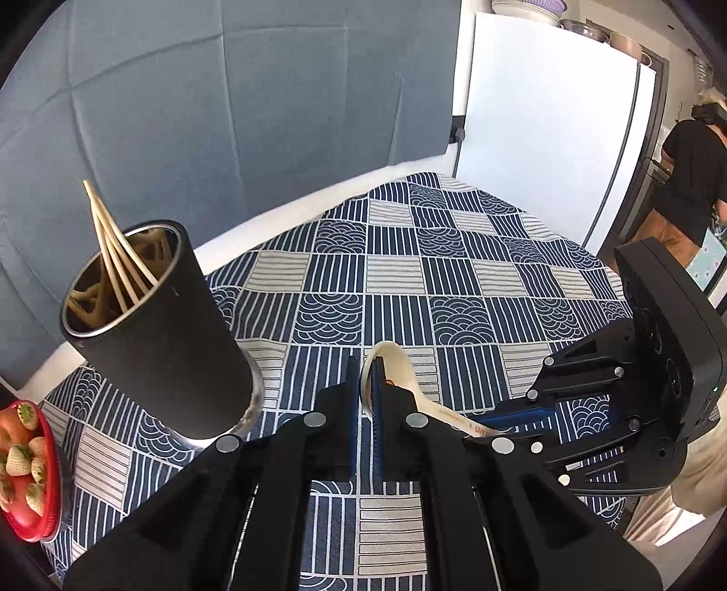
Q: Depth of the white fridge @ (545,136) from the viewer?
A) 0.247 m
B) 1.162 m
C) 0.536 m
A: C
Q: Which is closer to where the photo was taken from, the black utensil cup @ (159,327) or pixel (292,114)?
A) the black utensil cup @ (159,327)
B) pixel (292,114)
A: A
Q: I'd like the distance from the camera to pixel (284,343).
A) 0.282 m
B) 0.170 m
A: A
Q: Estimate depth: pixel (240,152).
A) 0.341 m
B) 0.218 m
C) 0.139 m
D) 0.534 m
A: A
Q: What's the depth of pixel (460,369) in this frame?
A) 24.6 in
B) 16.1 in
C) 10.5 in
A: C
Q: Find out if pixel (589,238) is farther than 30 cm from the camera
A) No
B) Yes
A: B
